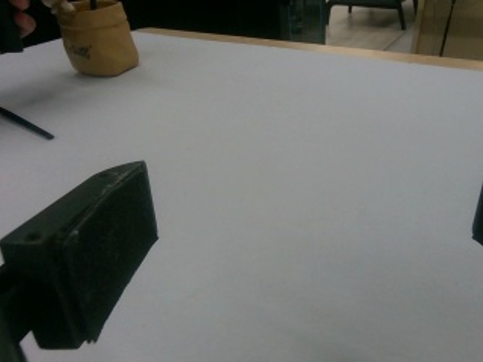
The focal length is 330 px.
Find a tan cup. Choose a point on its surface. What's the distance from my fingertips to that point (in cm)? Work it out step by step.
Where the fingertips would meet: pixel (316, 199), depth ≈ 11.2 cm
Tan cup: pixel (101, 50), depth ≈ 39.6 cm
Forward = object depth − fingertip depth = 39.6 − 11.2 = 28.4 cm
Right of the fingertips ≈ -23.9 cm
Down from the fingertips ≈ -16.5 cm
Distance = √(forward² + right² + down²) = √(28.4² + (-23.9)² + (-16.5)²) = 40.6 cm
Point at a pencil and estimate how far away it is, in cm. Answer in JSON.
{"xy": [41, 133], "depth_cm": 29.9}
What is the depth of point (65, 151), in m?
0.279
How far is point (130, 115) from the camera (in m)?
0.328
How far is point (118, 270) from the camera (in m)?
0.072
